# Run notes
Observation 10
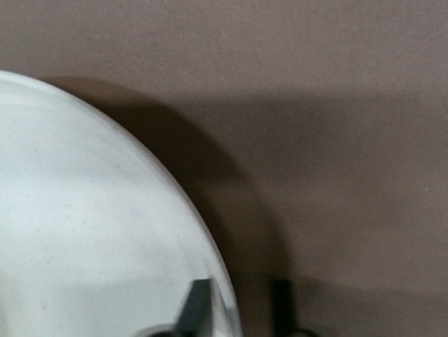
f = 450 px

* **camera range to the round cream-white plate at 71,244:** 7.1 in
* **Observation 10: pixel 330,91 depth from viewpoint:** 5.6 in
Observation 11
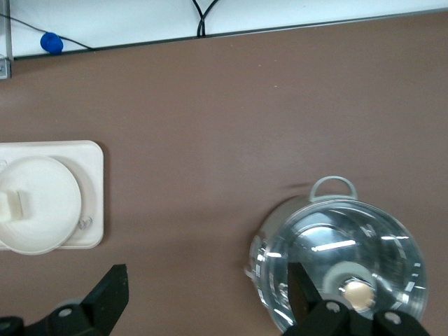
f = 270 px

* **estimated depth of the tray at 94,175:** 22.2 in
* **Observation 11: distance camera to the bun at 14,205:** 22.2 in
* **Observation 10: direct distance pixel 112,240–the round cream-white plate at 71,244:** 0.7 in
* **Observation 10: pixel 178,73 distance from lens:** 6.3 in
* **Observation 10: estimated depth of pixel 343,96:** 5.5 in
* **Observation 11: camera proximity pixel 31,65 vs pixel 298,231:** pixel 298,231
